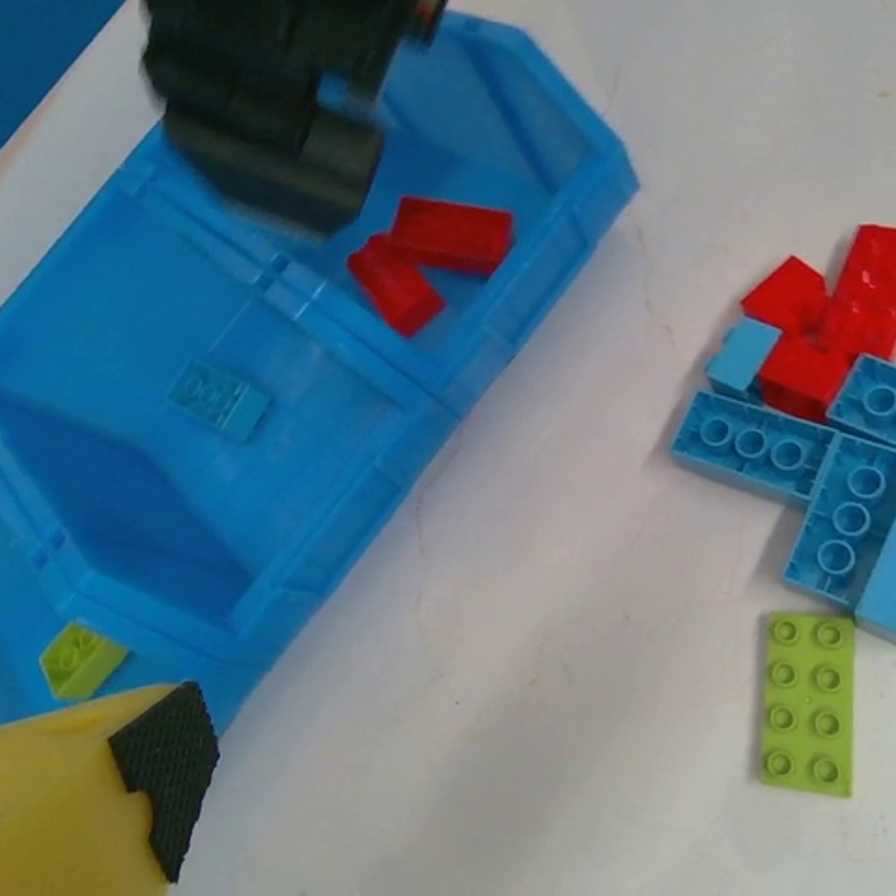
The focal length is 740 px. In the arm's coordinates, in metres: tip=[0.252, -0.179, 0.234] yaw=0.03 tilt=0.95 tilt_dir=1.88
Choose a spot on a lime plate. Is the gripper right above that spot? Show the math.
Lime plate: at (809, 702)
Where the gripper would land: (781, 769)
Gap right in the image: about 0.013 m
Gap up in the image: about 0.023 m
Image right, in the arm's axes = (cos(yaw), sin(yaw)) = (cos(0.03), sin(0.03)) = (1.000, 0.030)
Image up, in the arm's axes = (-sin(yaw), cos(yaw)) = (-0.030, 1.000)
Move = gap right * image right + gap up * image up = 0.013 * (1.000, 0.030) + 0.023 * (-0.030, 1.000) = (0.012, 0.023) m
Target = tip + move = (0.252, -0.179) + (0.012, 0.023) = (0.264, -0.156) m
Length of the move = sqrt(0.012^2 + 0.023^2) = 0.026 m
Lined up (within 0.02 m)? 0.026 >= 0.02, so no
